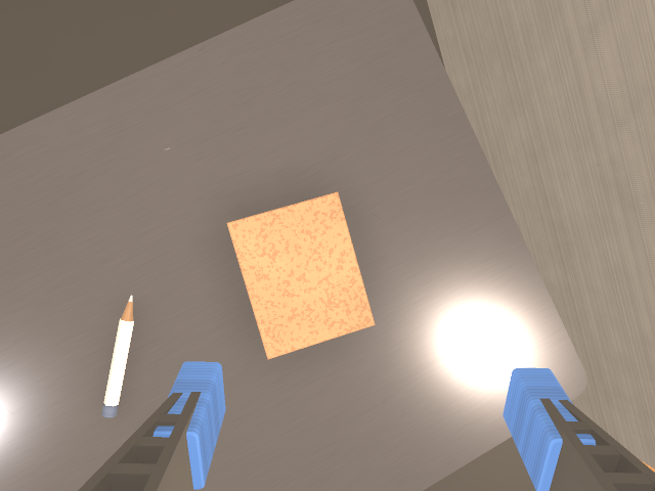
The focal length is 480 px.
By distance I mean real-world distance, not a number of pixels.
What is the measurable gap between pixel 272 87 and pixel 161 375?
24.0 centimetres

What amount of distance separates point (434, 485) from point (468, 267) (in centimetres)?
18.8

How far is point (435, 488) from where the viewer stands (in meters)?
0.414

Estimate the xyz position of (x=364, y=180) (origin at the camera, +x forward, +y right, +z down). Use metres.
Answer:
(0.393, 0.030, -0.053)

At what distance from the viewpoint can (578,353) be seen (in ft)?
2.276

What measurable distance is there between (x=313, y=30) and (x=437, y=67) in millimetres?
105

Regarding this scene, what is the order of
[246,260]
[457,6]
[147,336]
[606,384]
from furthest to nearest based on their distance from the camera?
[457,6] → [606,384] → [147,336] → [246,260]

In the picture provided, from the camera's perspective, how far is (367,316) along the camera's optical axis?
0.362 metres

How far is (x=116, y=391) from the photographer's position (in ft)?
1.185

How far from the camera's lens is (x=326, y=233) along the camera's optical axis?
1.165ft

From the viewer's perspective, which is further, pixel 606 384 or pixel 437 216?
pixel 606 384

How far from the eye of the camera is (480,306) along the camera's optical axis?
41.2 cm

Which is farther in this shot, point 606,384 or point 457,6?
point 457,6

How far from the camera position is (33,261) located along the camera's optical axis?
1.175ft

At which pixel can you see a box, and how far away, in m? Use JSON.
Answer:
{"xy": [301, 274], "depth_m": 0.354}

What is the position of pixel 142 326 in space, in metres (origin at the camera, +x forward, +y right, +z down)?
(0.372, -0.142, 0.062)

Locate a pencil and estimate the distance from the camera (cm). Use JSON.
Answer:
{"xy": [119, 362], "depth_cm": 36.1}

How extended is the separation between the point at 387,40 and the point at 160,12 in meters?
0.177

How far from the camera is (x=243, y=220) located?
346 mm
